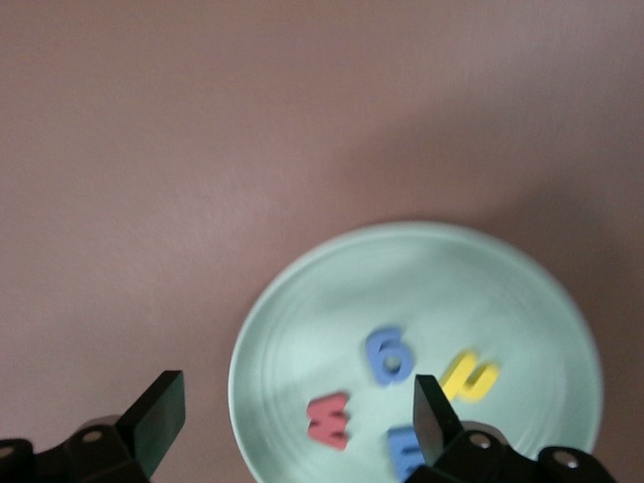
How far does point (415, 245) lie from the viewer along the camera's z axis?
8.34 inches

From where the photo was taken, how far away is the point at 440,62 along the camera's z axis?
0.208 m

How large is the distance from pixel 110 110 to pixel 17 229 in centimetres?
9.8

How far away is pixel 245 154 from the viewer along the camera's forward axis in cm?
22.4

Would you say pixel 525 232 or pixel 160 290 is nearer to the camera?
pixel 525 232

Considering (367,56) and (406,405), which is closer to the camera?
(367,56)

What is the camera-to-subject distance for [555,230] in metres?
0.218

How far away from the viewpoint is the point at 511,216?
218mm

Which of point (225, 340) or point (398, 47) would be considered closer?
point (398, 47)

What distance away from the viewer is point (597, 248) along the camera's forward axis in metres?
0.217

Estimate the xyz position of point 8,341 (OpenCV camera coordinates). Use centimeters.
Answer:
(-20.9, 6.3, 25.5)

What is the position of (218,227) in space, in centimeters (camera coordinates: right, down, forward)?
(-6.3, -1.1, 23.2)

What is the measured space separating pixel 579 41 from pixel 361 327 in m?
0.192

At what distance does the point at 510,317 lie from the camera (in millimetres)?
220

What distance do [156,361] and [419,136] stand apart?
213 millimetres

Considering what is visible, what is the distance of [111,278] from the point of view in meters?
0.242

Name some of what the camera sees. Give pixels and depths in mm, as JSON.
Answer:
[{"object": "pale mint-green plate", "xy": [483, 272], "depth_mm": 214}]

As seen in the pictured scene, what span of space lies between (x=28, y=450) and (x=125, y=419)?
0.023 meters
